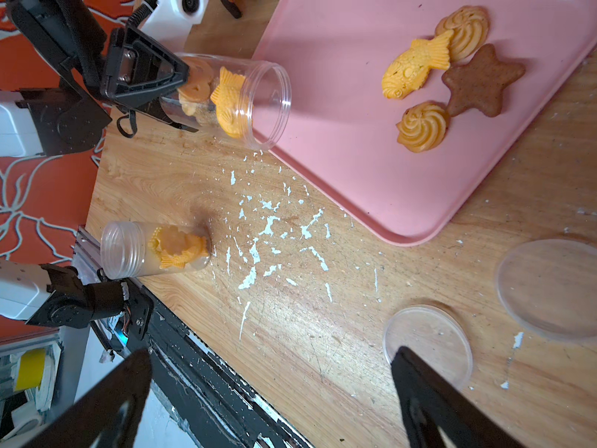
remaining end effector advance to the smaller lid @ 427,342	9 centimetres
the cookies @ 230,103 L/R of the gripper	Left
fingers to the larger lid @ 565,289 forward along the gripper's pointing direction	7 centimetres
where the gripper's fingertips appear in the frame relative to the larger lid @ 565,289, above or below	Below
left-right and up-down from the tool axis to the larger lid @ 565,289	Right 20 centimetres / down 3 centimetres
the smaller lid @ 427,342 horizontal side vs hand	Right
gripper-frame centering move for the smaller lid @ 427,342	Right 13 centimetres / down 10 centimetres
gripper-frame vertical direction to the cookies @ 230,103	Up
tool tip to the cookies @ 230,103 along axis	19 centimetres
